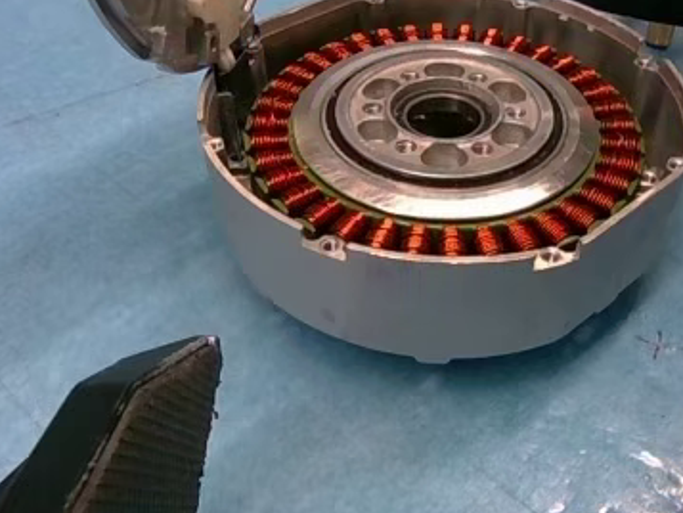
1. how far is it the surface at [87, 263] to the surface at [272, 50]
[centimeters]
The distance is about 5.9 centimeters.
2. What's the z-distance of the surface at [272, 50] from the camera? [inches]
I'd say 6.4 inches.
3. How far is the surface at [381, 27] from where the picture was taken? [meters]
That's 0.175 meters.
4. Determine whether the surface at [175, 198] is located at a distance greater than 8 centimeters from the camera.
Yes.
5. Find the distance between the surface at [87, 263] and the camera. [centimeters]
I'd say 15.3 centimeters.
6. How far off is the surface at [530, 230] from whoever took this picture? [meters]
Looks like 0.126 meters.
